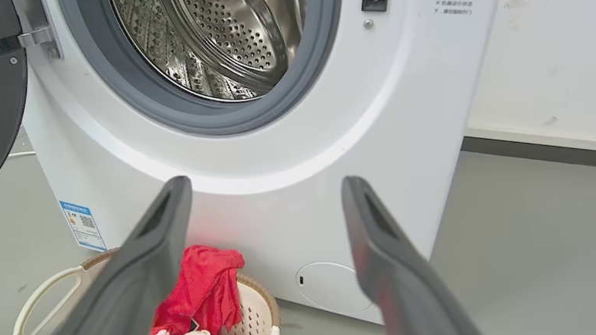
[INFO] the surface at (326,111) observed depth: 17 inches
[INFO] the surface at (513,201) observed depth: 35 inches
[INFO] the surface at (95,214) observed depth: 25 inches
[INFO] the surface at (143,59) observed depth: 21 inches
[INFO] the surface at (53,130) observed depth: 21 inches
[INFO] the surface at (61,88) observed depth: 20 inches
